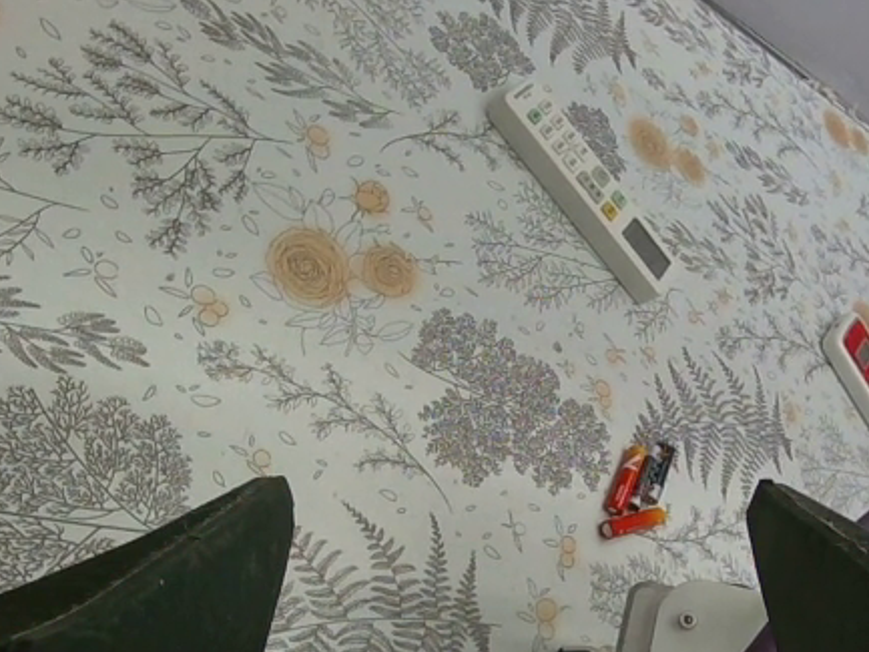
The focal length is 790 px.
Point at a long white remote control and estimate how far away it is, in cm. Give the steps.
Location: (524, 111)
Opposite edges: (508, 90), (663, 288)
Span in pixels = √((663 - 508)² + (288 - 90)²) = 251 px
Actual span ≈ 14.6 cm
Distance = focal length · actual span / span in pixels = 790 · 14.6 / 251 = 46.0 cm
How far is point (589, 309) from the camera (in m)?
0.462
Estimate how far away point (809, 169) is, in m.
0.682
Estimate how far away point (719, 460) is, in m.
0.499
